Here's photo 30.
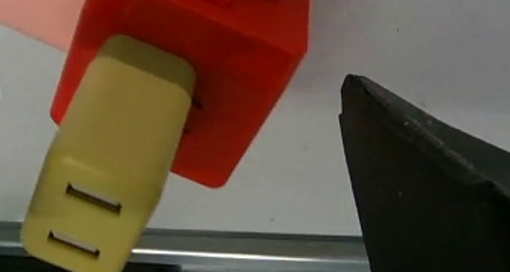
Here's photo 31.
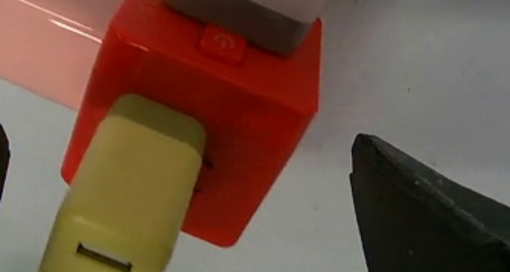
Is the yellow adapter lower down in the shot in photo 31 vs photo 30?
yes
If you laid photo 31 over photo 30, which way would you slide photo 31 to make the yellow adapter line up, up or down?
up
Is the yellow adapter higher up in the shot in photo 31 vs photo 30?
no
